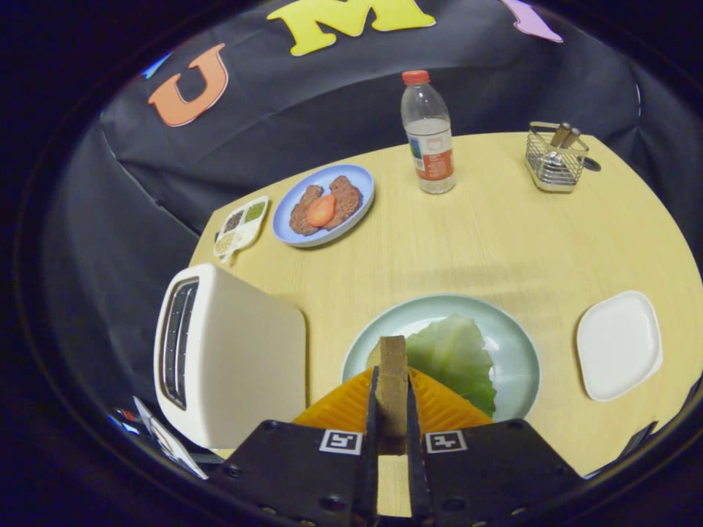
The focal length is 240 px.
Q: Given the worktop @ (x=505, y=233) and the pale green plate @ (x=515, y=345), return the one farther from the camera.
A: the worktop
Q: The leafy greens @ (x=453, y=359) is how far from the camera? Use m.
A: 0.193 m
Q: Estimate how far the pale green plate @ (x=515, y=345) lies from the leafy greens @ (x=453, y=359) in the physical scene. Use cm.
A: 6.7 cm
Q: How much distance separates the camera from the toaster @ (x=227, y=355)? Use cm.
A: 16.8 cm
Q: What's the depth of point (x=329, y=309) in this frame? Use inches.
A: 12.1 in
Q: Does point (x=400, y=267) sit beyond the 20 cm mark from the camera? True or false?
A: true
